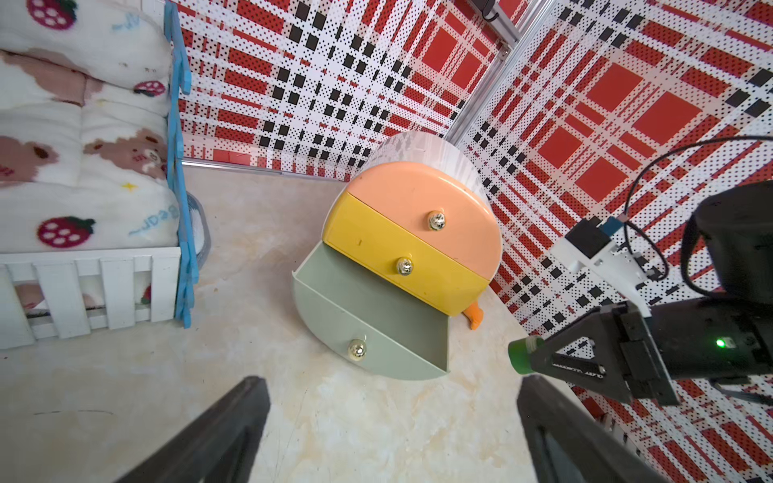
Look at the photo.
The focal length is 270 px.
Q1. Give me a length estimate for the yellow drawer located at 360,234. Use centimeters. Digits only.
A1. 22.4

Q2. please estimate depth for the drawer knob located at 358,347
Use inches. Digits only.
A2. 12.7

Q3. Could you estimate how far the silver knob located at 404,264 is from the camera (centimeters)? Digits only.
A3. 34.8

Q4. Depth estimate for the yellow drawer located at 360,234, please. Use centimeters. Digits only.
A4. 34.9

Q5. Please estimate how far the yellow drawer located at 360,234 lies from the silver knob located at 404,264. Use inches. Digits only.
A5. 2.6

